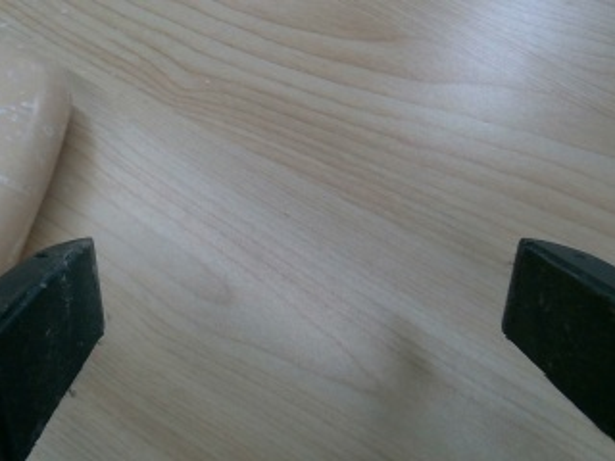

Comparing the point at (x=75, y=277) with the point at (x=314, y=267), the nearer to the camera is the point at (x=75, y=277).
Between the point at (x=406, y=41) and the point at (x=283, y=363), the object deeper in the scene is the point at (x=406, y=41).
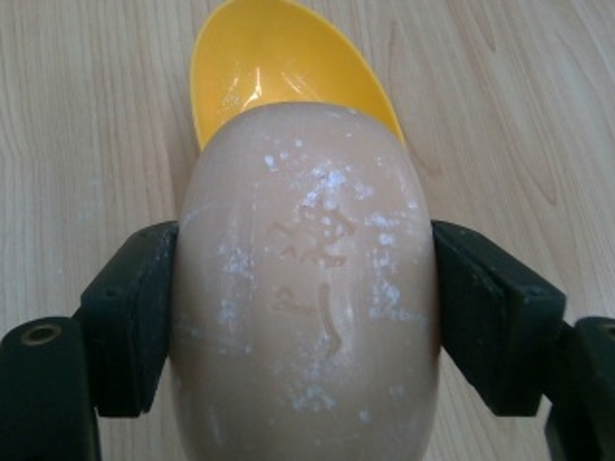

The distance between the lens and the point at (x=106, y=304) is 2.4 in.
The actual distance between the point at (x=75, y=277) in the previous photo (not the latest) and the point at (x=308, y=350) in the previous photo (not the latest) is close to 2.6 in.
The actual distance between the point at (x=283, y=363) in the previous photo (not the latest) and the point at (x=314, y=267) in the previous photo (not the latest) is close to 1.2 in.
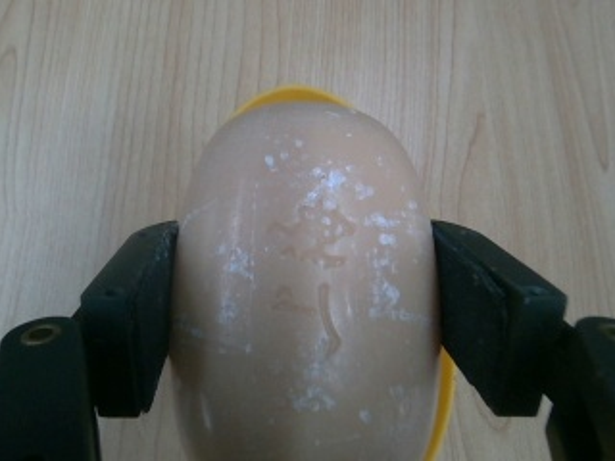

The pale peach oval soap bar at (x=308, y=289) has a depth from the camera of 2.7 in.
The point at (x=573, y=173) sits 8.1 in from the camera.
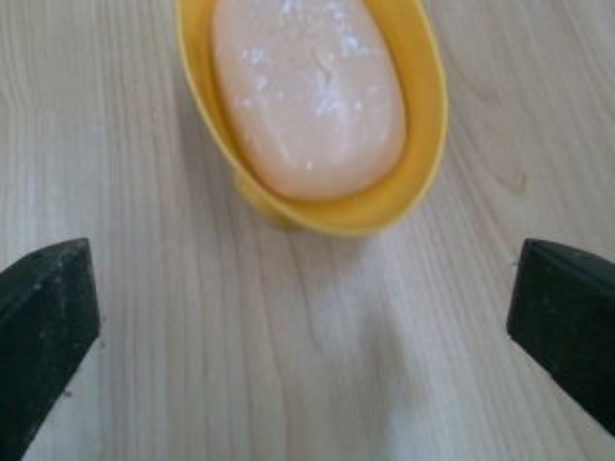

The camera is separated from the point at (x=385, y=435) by 6.0 in.
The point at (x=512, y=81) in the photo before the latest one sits 8.5 in from the camera.
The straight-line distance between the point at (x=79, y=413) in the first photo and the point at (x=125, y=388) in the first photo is 0.5 in.
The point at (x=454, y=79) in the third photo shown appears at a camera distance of 8.4 in.
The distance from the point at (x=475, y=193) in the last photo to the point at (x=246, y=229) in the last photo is 3.8 in.
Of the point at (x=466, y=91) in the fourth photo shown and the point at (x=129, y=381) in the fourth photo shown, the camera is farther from the point at (x=466, y=91) in the fourth photo shown.
